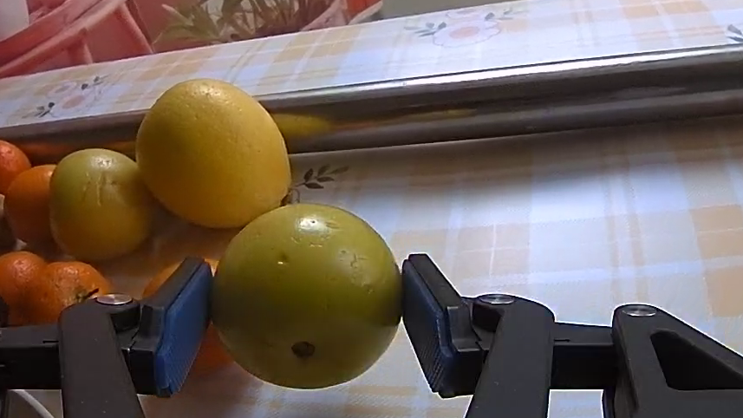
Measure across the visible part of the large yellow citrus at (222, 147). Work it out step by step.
Physical span ≈ 5.4 cm
Endpoints: (149, 189), (272, 119)
Span in pixels = √((272 - 149)² + (189 - 119)²) = 142 px
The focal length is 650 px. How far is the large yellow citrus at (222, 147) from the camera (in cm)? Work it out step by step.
Distance = focal length · physical span / span in pixels = 650 · 5.4 / 142 = 24.7 cm
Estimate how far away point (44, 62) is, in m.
0.810
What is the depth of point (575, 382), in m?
0.086
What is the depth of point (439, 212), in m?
0.228
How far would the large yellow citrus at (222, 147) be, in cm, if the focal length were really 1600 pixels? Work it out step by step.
Distance = focal length · physical span / span in pixels = 1600 · 5.4 / 142 = 60.8 cm
